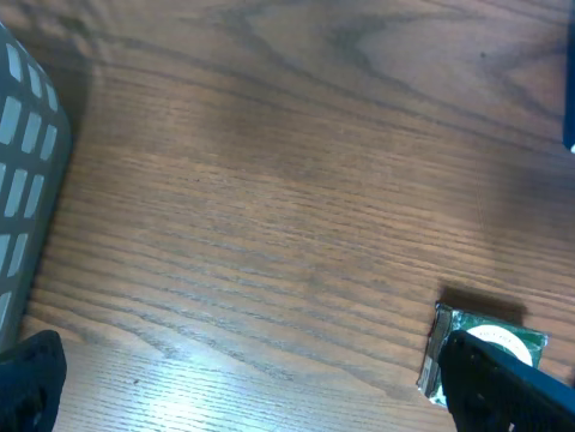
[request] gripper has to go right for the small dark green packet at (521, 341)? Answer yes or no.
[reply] Yes.
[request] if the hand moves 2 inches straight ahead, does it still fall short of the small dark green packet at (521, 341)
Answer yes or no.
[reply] Yes.
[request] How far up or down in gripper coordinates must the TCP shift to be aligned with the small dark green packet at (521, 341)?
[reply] Down: 4.3 inches.
